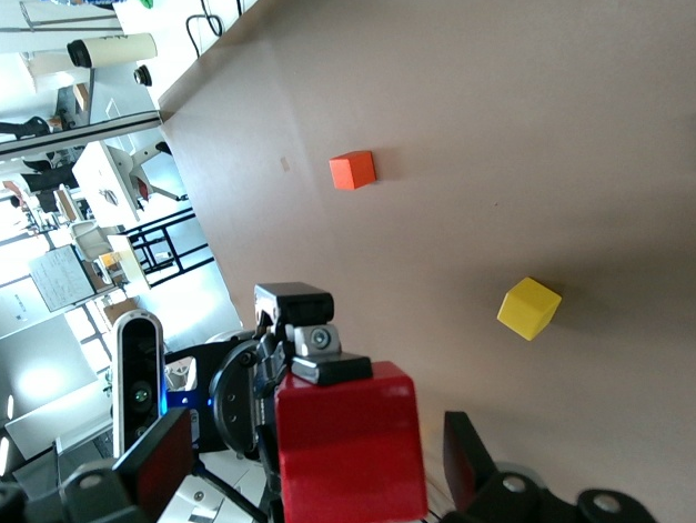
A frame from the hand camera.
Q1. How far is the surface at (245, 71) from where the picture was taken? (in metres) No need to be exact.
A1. Approx. 0.88 metres.

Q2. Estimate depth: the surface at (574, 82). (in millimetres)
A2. Approx. 421 millimetres.

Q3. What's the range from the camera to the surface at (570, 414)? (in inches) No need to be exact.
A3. Approx. 23 inches.

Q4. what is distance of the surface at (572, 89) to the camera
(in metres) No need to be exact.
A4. Approx. 0.43 metres.

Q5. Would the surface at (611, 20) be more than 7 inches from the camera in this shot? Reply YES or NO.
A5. YES.

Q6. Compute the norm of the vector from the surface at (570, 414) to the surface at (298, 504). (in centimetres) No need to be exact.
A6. Approx. 56 centimetres.

